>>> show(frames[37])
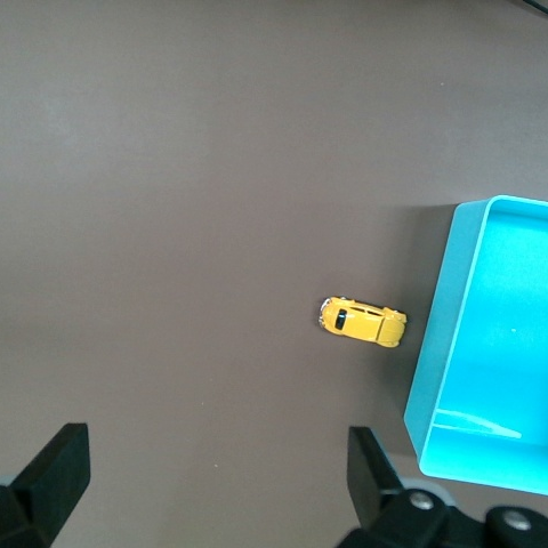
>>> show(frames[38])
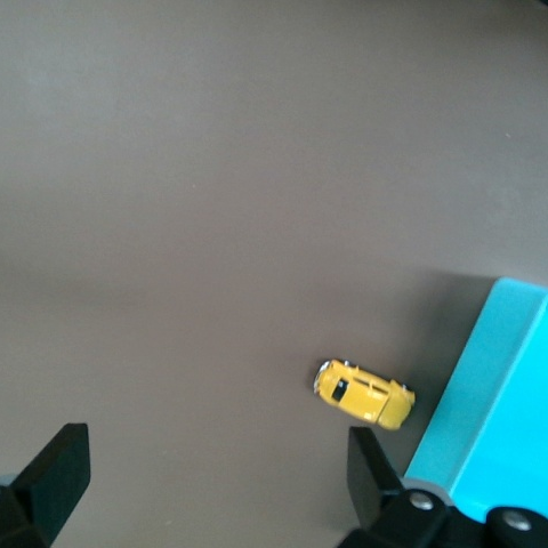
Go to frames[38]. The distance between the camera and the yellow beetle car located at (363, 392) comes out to 18.0 inches.
